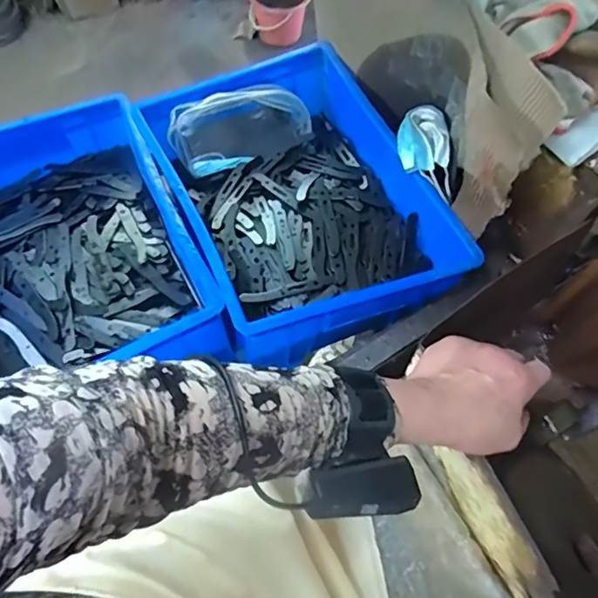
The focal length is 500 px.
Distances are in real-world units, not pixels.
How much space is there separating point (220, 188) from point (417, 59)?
315mm

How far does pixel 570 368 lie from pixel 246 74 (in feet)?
1.928

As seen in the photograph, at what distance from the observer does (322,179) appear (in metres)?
0.735

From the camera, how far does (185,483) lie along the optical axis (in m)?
0.272

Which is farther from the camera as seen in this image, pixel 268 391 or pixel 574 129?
pixel 574 129

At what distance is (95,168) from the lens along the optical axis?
0.760m

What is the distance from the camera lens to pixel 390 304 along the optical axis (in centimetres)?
59.1

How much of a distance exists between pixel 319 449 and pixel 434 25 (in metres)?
0.473

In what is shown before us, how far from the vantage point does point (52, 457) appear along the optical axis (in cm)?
20.4

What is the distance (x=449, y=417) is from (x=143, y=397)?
21.8 centimetres

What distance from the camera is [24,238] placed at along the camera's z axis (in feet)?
2.245

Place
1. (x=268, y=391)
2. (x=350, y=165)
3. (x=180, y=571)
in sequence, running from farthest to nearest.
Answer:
(x=350, y=165) → (x=180, y=571) → (x=268, y=391)

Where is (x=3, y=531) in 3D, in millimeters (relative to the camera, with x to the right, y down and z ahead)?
(-108, 85, 183)

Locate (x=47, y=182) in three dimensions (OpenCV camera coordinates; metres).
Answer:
(-0.369, -0.171, 0.740)

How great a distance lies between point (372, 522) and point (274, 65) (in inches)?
24.80

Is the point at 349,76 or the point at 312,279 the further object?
the point at 349,76

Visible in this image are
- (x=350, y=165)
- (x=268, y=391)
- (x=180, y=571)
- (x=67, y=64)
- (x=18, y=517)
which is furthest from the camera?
(x=67, y=64)

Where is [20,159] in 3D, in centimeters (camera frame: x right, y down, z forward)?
(-39.4, -19.7, 71.3)

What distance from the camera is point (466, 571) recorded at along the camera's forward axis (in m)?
0.471

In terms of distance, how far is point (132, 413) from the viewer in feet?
0.794

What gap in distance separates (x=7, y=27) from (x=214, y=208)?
185.8 centimetres

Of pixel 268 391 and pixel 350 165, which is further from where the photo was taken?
pixel 350 165

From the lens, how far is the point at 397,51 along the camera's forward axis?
2.049 feet
